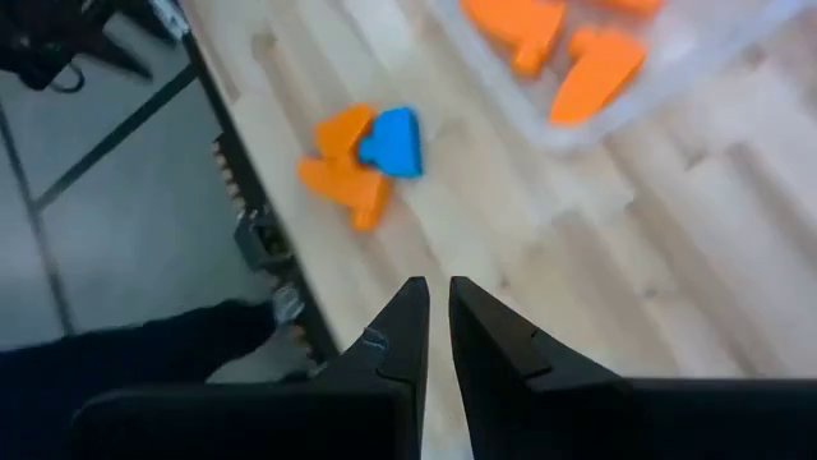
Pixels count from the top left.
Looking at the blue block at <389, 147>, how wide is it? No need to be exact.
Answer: 6 cm
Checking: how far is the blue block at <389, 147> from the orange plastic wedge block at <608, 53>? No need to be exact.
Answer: 20 cm
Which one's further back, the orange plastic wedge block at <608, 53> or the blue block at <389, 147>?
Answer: The blue block
